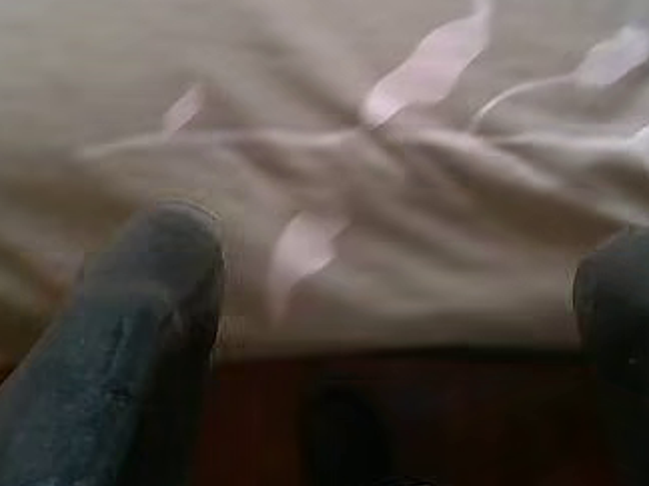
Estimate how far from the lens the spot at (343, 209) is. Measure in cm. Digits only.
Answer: 27.5
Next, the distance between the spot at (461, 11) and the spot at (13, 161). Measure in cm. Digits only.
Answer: 16.0
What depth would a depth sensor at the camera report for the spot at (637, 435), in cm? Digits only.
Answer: 8.4
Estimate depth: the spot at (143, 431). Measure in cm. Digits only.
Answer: 6.4
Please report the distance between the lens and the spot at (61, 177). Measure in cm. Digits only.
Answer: 27.5
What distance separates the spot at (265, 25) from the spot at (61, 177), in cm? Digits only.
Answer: 8.6
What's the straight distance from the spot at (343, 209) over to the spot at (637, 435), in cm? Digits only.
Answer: 19.5
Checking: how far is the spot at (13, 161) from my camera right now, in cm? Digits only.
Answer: 27.4
